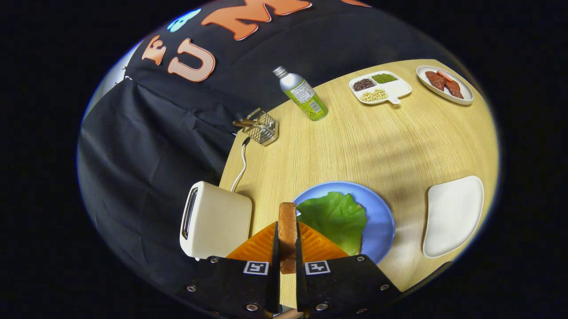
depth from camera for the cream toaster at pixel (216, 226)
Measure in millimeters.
approximately 266 mm
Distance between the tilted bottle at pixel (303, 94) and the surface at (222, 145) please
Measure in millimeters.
approximately 854 mm
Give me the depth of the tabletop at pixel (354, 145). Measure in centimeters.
approximately 27.8 cm
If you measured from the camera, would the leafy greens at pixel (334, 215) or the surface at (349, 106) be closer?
the leafy greens at pixel (334, 215)
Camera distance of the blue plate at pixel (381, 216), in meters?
approximately 0.165 m
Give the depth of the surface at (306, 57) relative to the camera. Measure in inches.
approximately 16.4 in
